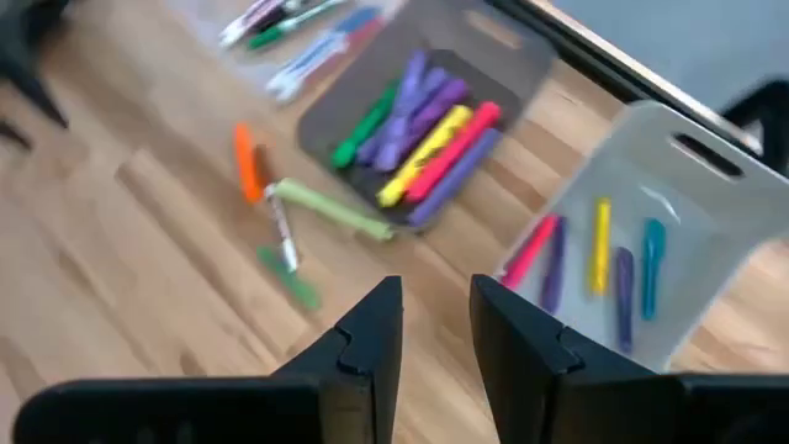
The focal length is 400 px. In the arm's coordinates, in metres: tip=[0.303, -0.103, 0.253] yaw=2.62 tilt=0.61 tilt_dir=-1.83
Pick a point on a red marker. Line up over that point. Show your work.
Red marker: at (486, 116)
Spot straight below the gripper: (467, 308)
Error right in the image ~ 0.024 m
Error up in the image ~ 0.175 m
Image right, in the arm's axes = (cos(yaw), sin(yaw)) = (cos(2.62), sin(2.62)) = (-0.867, 0.498)
Image up, in the arm's axes = (-sin(yaw), cos(yaw)) = (-0.498, -0.867)
Move = error right * image right + error up * image up = 0.024 * (-0.867, 0.498) + 0.175 * (-0.498, -0.867) = (-0.108, -0.140) m
Target = tip + move = (0.303, -0.103) + (-0.108, -0.140) = (0.195, -0.243) m
Distance to move = sqrt((-0.108)**2 + (-0.140)**2) = 0.177 m
Lined up already (within 0.02 m)? 0.177 >= 0.02, so no
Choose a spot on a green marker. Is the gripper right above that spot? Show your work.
Green marker: at (343, 154)
Spot straight below the gripper: (467, 308)
Error right in the image ~ -0.113 m
Error up in the image ~ 0.145 m
Image right, in the arm's axes = (cos(yaw), sin(yaw)) = (cos(2.62), sin(2.62)) = (-0.867, 0.498)
Image up, in the arm's axes = (-sin(yaw), cos(yaw)) = (-0.498, -0.867)
Move = error right * image right + error up * image up = -0.113 * (-0.867, 0.498) + 0.145 * (-0.498, -0.867) = (0.026, -0.182) m
Target = tip + move = (0.303, -0.103) + (0.026, -0.182) = (0.329, -0.285) m
Distance to move = sqrt(0.026**2 + (-0.182)**2) = 0.184 m
Lined up (within 0.02 m)? 0.184 >= 0.02, so no
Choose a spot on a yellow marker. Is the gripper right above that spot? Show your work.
Yellow marker: at (598, 264)
Spot straight below the gripper: (467, 308)
Error right in the image ~ 0.115 m
Error up in the image ~ 0.037 m
Image right, in the arm's axes = (cos(yaw), sin(yaw)) = (cos(2.62), sin(2.62)) = (-0.867, 0.498)
Image up, in the arm's axes = (-sin(yaw), cos(yaw)) = (-0.498, -0.867)
Move = error right * image right + error up * image up = 0.115 * (-0.867, 0.498) + 0.037 * (-0.498, -0.867) = (-0.118, 0.025) m
Target = tip + move = (0.303, -0.103) + (-0.118, 0.025) = (0.185, -0.078) m
Distance to move = sqrt((-0.118)**2 + 0.025**2) = 0.121 m
Lined up (within 0.02 m)? 0.121 >= 0.02, so no
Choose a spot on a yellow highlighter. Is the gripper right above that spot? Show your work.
Yellow highlighter: at (459, 116)
Spot straight below the gripper: (467, 308)
Error right in the image ~ -0.001 m
Error up in the image ~ 0.175 m
Image right, in the arm's axes = (cos(yaw), sin(yaw)) = (cos(2.62), sin(2.62)) = (-0.867, 0.498)
Image up, in the arm's axes = (-sin(yaw), cos(yaw)) = (-0.498, -0.867)
Move = error right * image right + error up * image up = -0.001 * (-0.867, 0.498) + 0.175 * (-0.498, -0.867) = (-0.086, -0.152) m
Target = tip + move = (0.303, -0.103) + (-0.086, -0.152) = (0.217, -0.255) m
Distance to move = sqrt((-0.086)**2 + (-0.152)**2) = 0.175 m
Lined up (within 0.02 m)? 0.175 >= 0.02, so no
